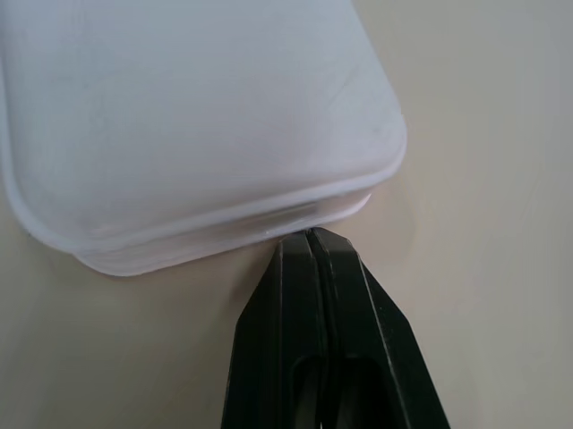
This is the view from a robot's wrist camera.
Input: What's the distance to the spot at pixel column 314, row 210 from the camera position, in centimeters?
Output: About 8.9 cm from the camera.
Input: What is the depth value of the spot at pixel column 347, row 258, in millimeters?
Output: 72 mm.
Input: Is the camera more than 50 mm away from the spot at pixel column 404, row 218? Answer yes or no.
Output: Yes
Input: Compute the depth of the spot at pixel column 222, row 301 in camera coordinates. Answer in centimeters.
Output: The spot at pixel column 222, row 301 sits about 9.2 cm away.
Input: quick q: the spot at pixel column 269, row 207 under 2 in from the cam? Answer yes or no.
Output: No
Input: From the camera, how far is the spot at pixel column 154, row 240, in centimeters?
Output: About 7.5 cm from the camera.
